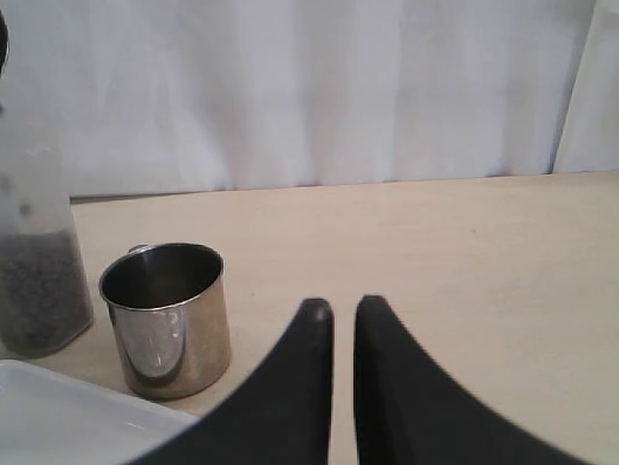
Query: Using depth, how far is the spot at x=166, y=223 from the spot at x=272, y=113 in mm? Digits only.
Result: 176
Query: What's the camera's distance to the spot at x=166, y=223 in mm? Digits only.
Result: 652
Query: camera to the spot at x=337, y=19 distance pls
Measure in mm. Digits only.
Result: 626
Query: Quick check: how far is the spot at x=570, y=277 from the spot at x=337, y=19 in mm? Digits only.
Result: 358
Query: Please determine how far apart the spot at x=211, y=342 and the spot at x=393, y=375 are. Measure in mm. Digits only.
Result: 339
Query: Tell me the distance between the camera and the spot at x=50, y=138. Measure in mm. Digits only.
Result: 419
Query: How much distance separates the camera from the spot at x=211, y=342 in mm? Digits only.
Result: 409
